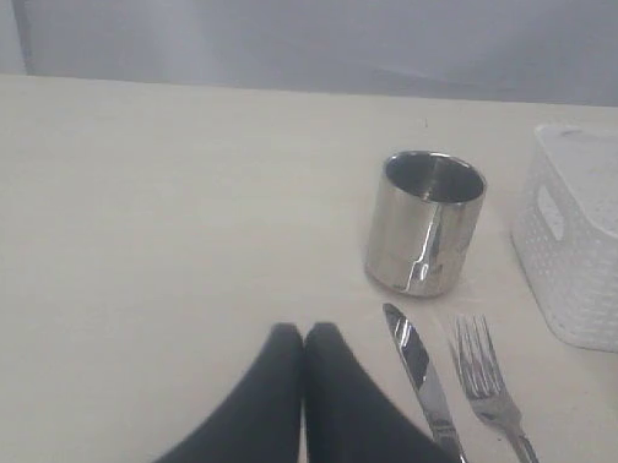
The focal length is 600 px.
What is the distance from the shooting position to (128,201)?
18.85 inches

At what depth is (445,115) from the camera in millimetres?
677

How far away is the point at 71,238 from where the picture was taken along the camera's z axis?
436 mm

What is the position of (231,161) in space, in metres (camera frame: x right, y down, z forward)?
(-0.071, -0.064, 0.545)

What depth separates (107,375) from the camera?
0.341 metres

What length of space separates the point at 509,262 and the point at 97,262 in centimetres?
29.9

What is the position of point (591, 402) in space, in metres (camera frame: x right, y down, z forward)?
(0.164, 0.099, 0.356)

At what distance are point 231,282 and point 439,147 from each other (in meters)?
0.296

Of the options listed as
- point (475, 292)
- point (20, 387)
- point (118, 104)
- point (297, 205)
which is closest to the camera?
point (20, 387)

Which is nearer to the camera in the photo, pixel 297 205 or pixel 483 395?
pixel 483 395

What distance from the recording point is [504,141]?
2.069 feet

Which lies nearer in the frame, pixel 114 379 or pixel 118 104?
pixel 114 379

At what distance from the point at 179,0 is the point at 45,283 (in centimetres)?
46.0

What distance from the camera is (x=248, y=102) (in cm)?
65.6

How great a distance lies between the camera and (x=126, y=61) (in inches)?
30.34

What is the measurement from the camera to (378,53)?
0.794 meters

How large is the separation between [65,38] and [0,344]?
515 millimetres

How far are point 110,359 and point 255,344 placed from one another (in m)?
0.083

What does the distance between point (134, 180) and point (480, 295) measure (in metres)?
0.291

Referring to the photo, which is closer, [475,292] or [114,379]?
[114,379]

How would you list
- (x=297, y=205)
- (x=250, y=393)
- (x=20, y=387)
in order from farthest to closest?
1. (x=297, y=205)
2. (x=20, y=387)
3. (x=250, y=393)

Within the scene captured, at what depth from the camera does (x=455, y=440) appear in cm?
32.4

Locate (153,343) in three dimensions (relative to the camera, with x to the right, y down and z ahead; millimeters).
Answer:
(-92, 67, 362)
